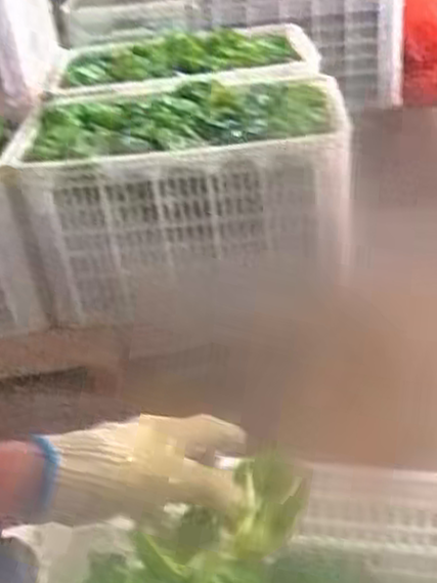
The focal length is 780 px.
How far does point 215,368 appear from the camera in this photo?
1.325 m

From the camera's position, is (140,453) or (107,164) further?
(107,164)

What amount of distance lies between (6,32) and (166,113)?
1.141ft

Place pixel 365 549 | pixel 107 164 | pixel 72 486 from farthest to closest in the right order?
pixel 107 164
pixel 365 549
pixel 72 486

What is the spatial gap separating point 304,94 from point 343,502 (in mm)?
742

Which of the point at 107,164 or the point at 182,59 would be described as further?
the point at 182,59

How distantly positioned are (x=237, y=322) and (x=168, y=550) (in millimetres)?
519

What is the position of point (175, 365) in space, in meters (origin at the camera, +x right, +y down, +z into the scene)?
(-0.073, 0.125, 1.328)

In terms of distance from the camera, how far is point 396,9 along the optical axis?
6.098ft

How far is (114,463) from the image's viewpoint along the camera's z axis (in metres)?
0.460

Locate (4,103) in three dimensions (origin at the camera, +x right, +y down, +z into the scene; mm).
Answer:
(-379, -328, 1484)

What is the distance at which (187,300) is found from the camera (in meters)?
1.286

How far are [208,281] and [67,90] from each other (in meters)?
0.467

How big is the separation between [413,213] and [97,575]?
3.731ft

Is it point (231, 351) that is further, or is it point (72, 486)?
point (231, 351)

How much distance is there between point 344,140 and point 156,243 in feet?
1.068

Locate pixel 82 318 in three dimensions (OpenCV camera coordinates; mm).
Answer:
(-221, 45, 1299)

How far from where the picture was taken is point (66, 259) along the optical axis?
1267 mm

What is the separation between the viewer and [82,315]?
1299mm

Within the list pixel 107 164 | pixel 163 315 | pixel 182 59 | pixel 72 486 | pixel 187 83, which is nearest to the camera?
pixel 72 486

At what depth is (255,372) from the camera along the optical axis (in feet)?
4.359

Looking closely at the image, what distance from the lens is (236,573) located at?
801mm

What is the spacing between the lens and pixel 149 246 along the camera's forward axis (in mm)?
1251
